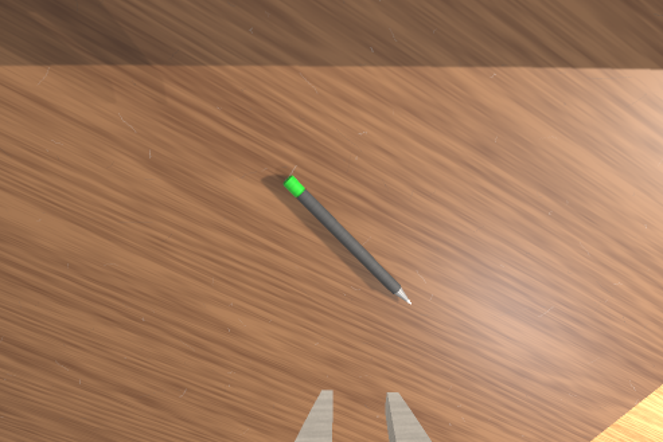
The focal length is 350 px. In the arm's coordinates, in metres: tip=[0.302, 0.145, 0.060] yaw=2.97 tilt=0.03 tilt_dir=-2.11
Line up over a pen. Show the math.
Pen: at (343, 237)
Going straight down, the gripper lands at: (347, 262)
Offset right in the image ≈ -0.004 m
Offset up in the image ≈ 0.021 m
Image right, in the arm's axes = (cos(yaw), sin(yaw)) = (cos(2.97), sin(2.97)) = (-0.985, 0.171)
Image up, in the arm's axes = (-sin(yaw), cos(yaw)) = (-0.171, -0.985)
Move = offset right × image right + offset up × image up = -0.004 × (-0.985, 0.171) + 0.021 × (-0.171, -0.985) = (0.000, -0.021) m
Goal = tip + move = (0.302, 0.145) + (0.000, -0.021) = (0.302, 0.124) m
Length of the move = √(0.000² + (-0.021)²) = 0.021 m
Lined up already (within 0.02 m)? 0.021 ≥ 0.02, so no
